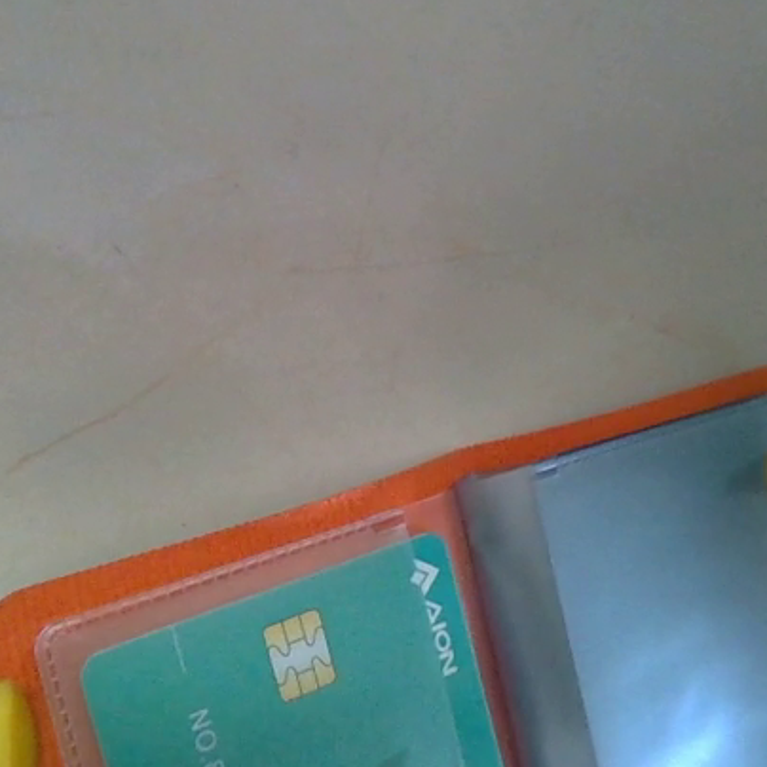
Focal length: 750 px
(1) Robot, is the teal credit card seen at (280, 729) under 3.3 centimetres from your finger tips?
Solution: yes
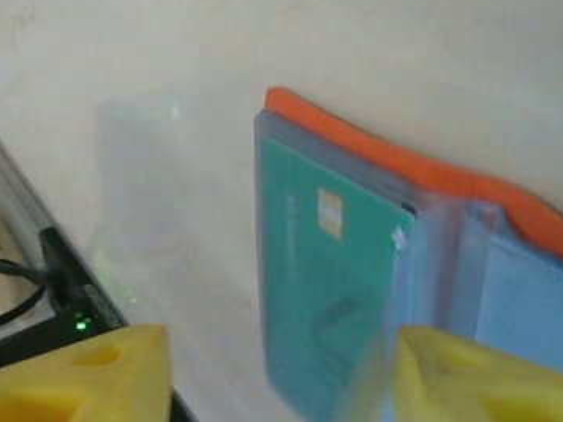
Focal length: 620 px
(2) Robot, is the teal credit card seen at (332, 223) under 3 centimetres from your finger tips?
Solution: no
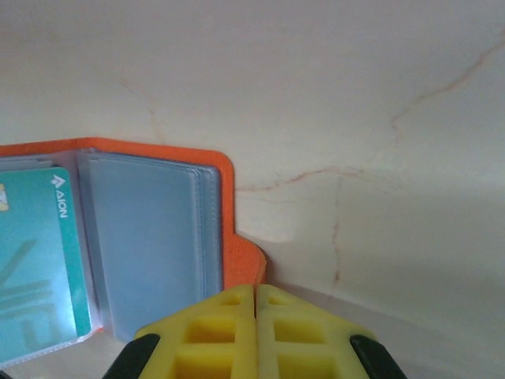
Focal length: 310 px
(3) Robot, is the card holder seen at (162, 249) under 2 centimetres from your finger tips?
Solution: no
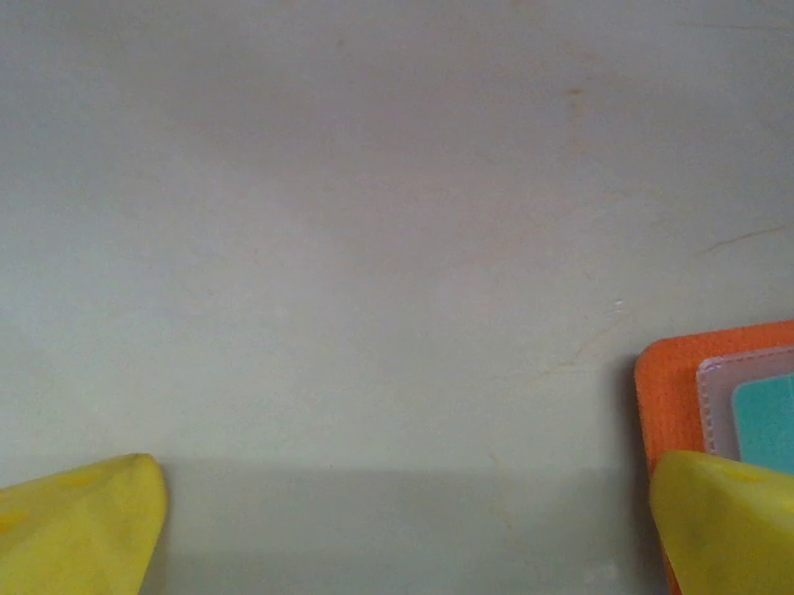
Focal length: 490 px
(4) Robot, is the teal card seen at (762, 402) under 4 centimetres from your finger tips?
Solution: no
